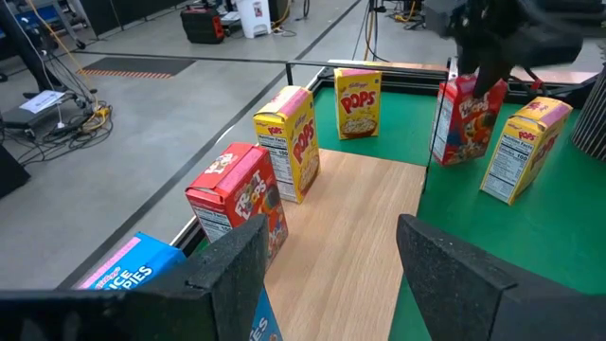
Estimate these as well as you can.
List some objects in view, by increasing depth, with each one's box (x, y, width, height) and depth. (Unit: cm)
1. blue cereal box: [79, 232, 107, 58], 19.7 cm
2. red cereal box: [186, 143, 102, 123], 25.4 cm
3. wooden board: [265, 150, 160, 191], 31.2 cm
4. yellow cereal box: [254, 86, 66, 117], 32.2 cm
5. yellow cereal box: [481, 98, 91, 107], 36.5 cm
6. red cereal box: [430, 75, 77, 90], 43.2 cm
7. yellow cereal box: [334, 68, 48, 71], 51.0 cm
8. black striped floor mat: [79, 57, 116, 22], 376.0 cm
9. black toolbox: [181, 7, 44, 37], 384.4 cm

